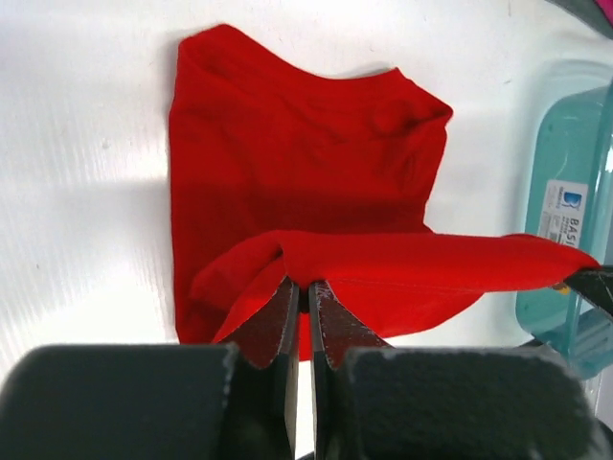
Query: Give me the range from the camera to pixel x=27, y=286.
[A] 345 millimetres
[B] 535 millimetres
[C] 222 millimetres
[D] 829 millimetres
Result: [C]
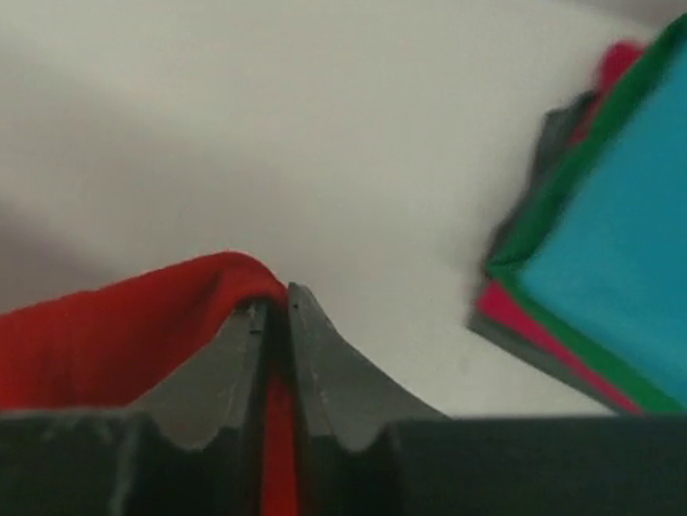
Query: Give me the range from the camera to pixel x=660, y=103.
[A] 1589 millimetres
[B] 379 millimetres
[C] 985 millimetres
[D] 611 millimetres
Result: [B]
